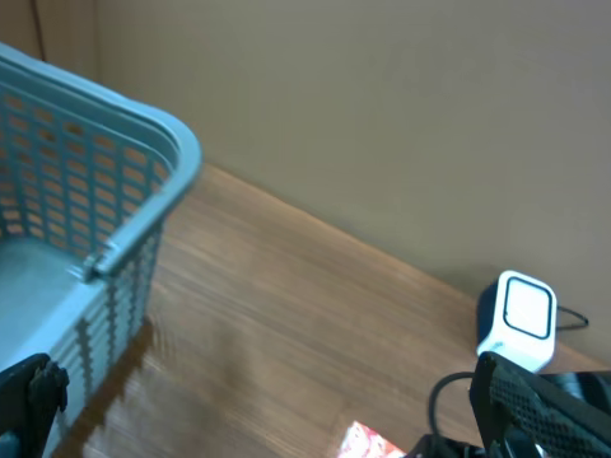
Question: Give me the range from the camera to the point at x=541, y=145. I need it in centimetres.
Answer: 55.4 centimetres

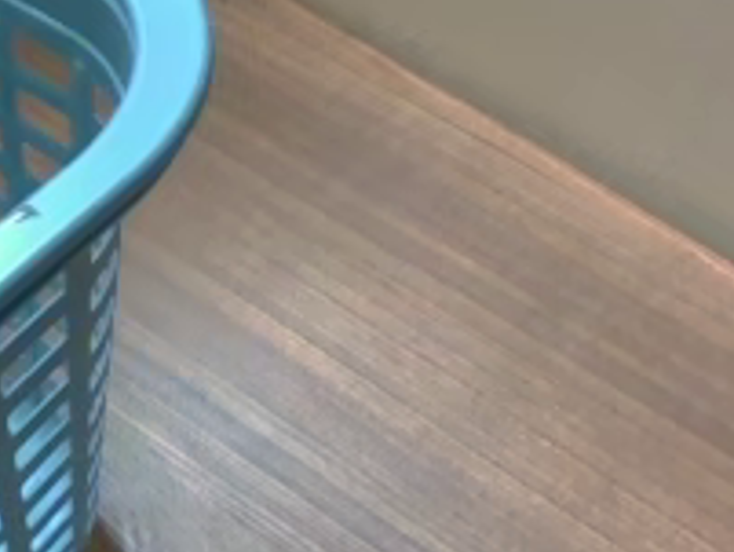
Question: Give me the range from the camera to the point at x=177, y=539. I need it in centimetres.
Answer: 51.1 centimetres

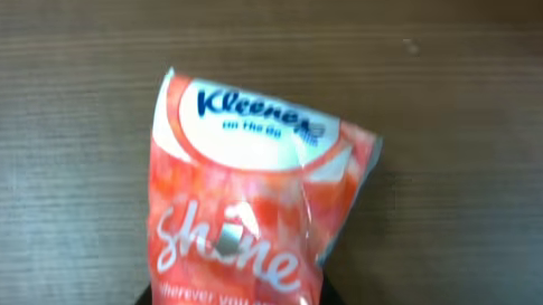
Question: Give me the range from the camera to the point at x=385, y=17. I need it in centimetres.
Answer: 12.9 centimetres

